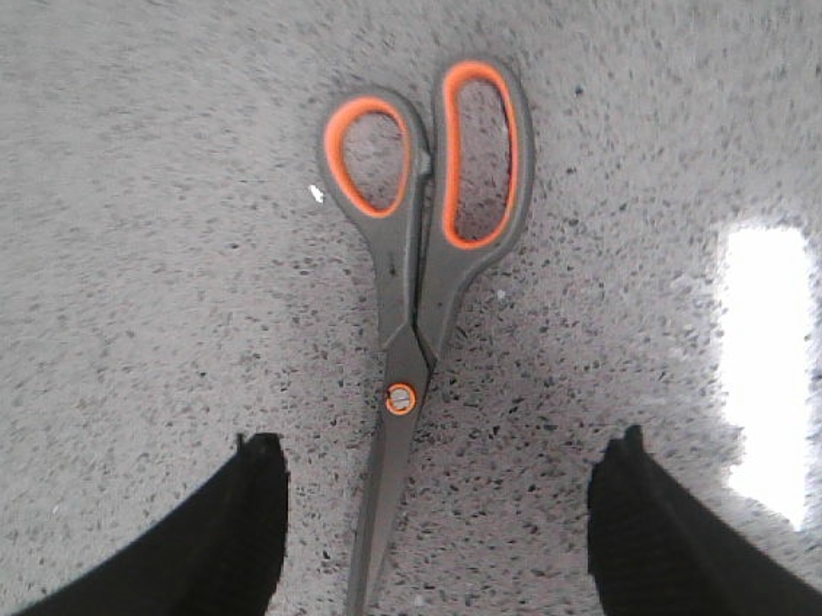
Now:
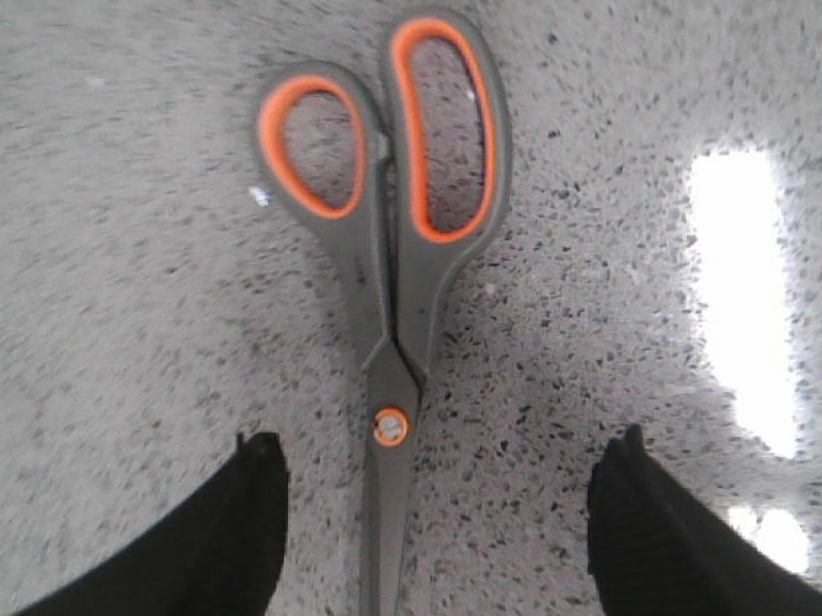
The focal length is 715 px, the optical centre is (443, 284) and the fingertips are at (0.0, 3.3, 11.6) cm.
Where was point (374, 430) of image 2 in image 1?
[386, 400]
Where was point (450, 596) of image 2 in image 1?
[432, 555]
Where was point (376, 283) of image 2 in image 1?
[404, 276]
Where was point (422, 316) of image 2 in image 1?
[439, 309]
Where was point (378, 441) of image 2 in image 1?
[389, 410]
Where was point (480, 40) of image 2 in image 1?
[518, 85]
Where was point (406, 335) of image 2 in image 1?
[424, 323]
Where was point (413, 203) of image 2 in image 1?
[444, 211]
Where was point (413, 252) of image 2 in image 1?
[439, 254]
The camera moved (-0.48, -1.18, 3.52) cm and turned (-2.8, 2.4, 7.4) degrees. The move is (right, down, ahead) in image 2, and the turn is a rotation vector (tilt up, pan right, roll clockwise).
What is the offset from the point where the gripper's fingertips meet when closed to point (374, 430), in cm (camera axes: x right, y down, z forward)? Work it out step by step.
In image 1: (386, 400)
Lens distortion: small
With the camera's turn undone = (386, 400) rotated by (2.8, -2.4, -7.4) degrees = (369, 373)
Shift in y = 373 - 430 = -57 px
Pixels from centre = 373 - 284 = 89 px
Depth = (focal length * move down - pixels from centre * move ahead) / shift = (715 * (-1.18) - 89 * 3.52) / (-57) = (-843.7 - 313.28) / (-57) = -1156.98 / (-57) = 20.3 cm
Right of the camera = (x - centre x) * depth / focal length = (374 - 443) * 20.3 / 715 = -2.0 cm
Down from the camera = (y - centre y) * depth / focal length = (430 - 284) * 20.3 / 715 = 4.1 cm
Offset = (right, down, depth) - fingertips = (-2.0, 4.1, 20.3) - (0.0, 3.3, 11.6) = (-2.0, 0.8, 8.7) cm
Between the fingers? no
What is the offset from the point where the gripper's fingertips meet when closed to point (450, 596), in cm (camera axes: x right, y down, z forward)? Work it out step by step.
In image 1: (432, 555)
Lens distortion: small
With the camera's turn undone = (432, 555) rotated by (2.8, -2.4, -7.4) degrees = (435, 517)
Shift in y = 517 - 596 = -79 px
Pixels from centre = 517 - 284 = 233 px
Depth = (focal length * move down - pixels from centre * move ahead) / shift = (715 * (-1.18) - 233 * 3.52) / (-79) = (-843.7 - 820.16) / (-79) = -1663.86 / (-79) = 21.1 cm
Right of the camera = (x - centre x) * depth / focal length = (450 - 443) * 21.1 / 715 = 0.2 cm
Down from the camera = (y - centre y) * depth / focal length = (596 - 284) * 21.1 / 715 = 9.2 cm
Offset = (right, down, depth) - fingertips = (0.2, 9.2, 21.1) - (0.0, 3.3, 11.6) = (0.2, 5.9, 9.5) cm
Between the fingers? no
